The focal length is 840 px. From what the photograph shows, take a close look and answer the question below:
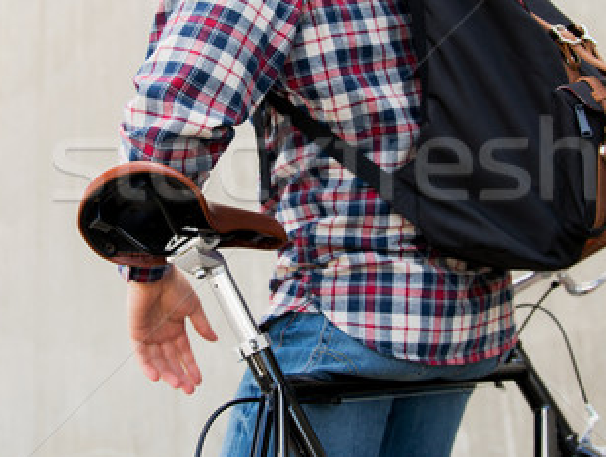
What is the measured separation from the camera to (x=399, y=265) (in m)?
0.89

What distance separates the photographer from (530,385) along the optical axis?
1135mm

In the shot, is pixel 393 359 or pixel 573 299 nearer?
pixel 393 359

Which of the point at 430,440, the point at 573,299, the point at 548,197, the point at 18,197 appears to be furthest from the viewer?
the point at 18,197

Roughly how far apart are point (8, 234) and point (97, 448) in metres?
1.80

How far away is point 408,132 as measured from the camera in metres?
0.90

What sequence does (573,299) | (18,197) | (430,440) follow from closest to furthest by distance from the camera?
(430,440), (573,299), (18,197)

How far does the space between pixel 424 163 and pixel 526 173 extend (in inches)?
4.1

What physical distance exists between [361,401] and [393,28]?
41cm

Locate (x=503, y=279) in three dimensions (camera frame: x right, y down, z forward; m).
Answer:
(0.24, 0.06, 1.01)

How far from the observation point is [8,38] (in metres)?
6.05

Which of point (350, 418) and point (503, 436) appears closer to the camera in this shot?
point (350, 418)

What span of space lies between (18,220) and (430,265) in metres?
4.92

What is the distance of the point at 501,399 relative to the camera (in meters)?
2.39

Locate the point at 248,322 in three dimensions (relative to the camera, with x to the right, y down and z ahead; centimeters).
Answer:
(-5, 9, 84)

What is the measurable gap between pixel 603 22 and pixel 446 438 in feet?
4.81

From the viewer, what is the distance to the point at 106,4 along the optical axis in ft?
15.4

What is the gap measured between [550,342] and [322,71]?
1.57 m

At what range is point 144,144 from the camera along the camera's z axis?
2.61 feet

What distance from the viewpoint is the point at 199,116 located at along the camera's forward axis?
0.79 m

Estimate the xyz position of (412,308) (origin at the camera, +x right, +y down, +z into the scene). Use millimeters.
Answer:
(116, 84, 884)

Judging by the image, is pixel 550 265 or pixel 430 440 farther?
pixel 430 440

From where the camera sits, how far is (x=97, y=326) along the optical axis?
436 cm
